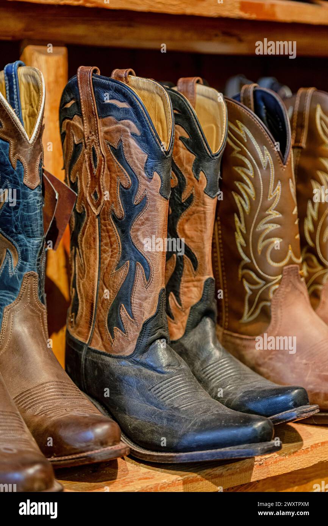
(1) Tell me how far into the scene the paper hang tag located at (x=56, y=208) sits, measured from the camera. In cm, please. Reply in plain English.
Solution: The paper hang tag located at (x=56, y=208) is at a depth of 86.8 centimeters.
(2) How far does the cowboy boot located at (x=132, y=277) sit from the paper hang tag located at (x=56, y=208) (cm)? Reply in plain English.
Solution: The direct distance between the paper hang tag located at (x=56, y=208) and the cowboy boot located at (x=132, y=277) works out to 10.1 centimeters.
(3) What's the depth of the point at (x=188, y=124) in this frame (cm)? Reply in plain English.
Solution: The camera sees the point at (x=188, y=124) at a depth of 88.6 centimeters.
